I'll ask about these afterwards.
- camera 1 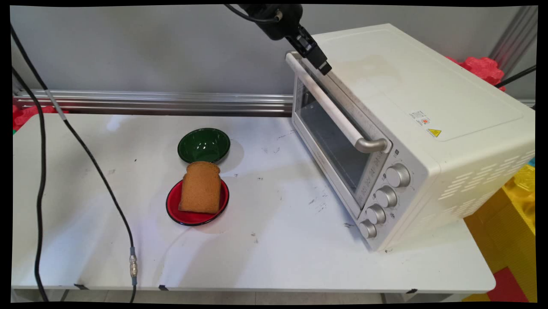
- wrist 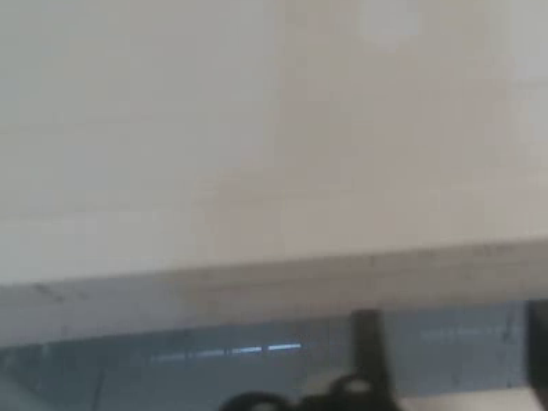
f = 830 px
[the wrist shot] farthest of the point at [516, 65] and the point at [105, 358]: the point at [105, 358]
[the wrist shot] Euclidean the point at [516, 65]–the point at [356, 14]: 5.4 centimetres
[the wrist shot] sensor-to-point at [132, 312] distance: 26.1 centimetres
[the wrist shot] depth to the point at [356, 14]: 27.5 centimetres
